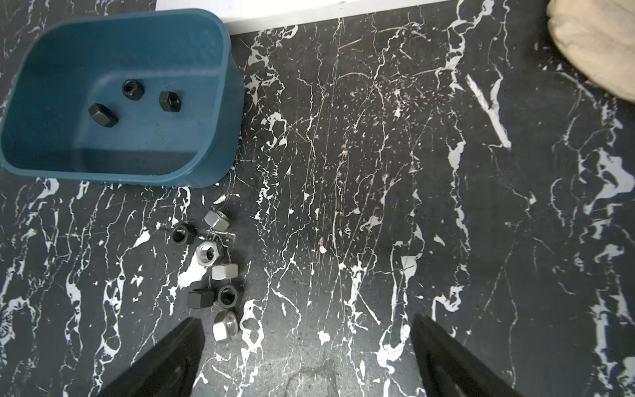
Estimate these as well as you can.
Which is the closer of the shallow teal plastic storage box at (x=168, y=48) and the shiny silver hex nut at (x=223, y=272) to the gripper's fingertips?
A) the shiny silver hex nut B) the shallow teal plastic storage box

A

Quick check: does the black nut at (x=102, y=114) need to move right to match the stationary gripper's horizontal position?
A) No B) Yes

B

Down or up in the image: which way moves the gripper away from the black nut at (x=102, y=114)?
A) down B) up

A

